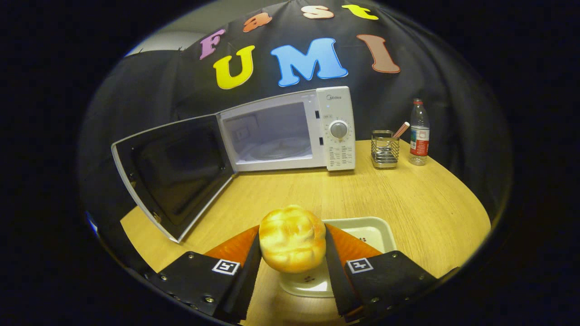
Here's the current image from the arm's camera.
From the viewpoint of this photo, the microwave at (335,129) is 12.3 in away.
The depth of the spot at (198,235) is 8.9 in.
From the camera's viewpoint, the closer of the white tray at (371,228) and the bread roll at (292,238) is the bread roll.
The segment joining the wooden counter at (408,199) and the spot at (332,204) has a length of 6.5 in.
